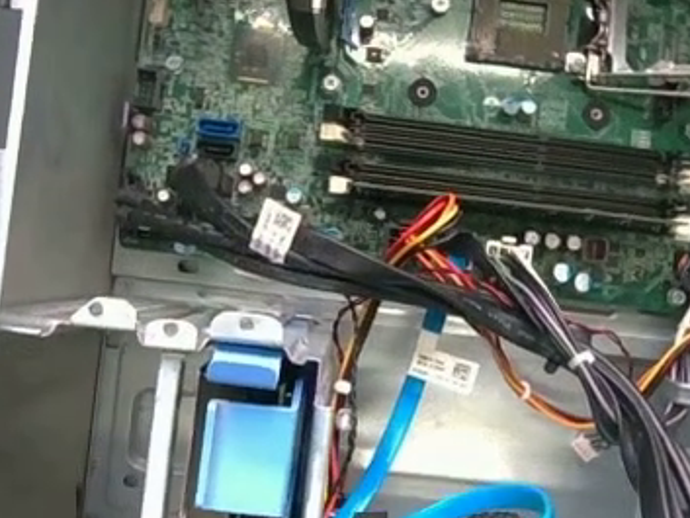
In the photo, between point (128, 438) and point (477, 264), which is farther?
point (128, 438)

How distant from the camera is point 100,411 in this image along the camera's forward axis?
13.41 inches

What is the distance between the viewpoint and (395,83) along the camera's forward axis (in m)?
0.327

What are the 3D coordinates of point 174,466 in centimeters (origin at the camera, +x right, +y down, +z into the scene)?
(-4.2, 5.1, 19.3)

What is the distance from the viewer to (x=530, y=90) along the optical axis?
1.070 ft

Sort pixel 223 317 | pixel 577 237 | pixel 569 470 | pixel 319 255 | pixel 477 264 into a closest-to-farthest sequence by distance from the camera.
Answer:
pixel 223 317
pixel 319 255
pixel 477 264
pixel 577 237
pixel 569 470

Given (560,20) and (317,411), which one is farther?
(560,20)

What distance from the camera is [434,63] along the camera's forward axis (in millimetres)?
327

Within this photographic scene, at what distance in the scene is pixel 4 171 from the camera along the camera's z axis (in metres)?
0.177

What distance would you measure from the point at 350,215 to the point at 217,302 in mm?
68

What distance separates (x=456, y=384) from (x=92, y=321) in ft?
0.476

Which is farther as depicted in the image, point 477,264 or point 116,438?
point 116,438

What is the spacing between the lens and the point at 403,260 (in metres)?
0.269

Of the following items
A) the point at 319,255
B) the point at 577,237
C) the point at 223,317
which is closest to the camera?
the point at 223,317

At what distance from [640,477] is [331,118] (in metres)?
0.174

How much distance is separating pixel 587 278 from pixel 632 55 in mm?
98

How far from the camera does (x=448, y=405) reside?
1.121 feet

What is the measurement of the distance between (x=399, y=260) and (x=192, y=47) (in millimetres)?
136

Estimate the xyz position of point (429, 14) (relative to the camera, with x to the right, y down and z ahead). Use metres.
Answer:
(0.036, -0.104, 0.327)

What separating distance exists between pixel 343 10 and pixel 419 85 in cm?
4.4

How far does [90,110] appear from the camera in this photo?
27.7cm

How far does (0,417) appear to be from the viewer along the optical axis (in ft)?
0.802

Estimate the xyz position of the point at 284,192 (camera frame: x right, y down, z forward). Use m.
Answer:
(-0.025, -0.028, 0.326)
